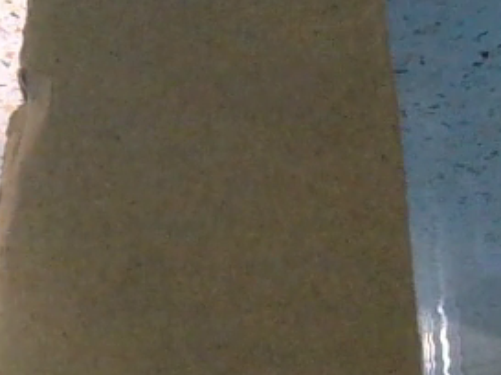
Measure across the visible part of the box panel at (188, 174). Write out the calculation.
True size ≈ 4.0 cm
Edge pixels: (2, 174), (402, 174)
Size in pixels = 402 − 2 = 400 px
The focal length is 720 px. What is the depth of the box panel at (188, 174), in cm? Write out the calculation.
Distance from the camera = focal length × true size / size in pixels = 720 × 4.0 / 400 = 7.2 cm
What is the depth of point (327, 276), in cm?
6.6
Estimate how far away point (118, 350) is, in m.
0.07
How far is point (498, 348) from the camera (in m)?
0.49
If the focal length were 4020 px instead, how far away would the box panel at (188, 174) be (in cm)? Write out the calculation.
Distance from the camera = focal length × true size / size in pixels = 4020 × 4.0 / 400 = 40.2 cm
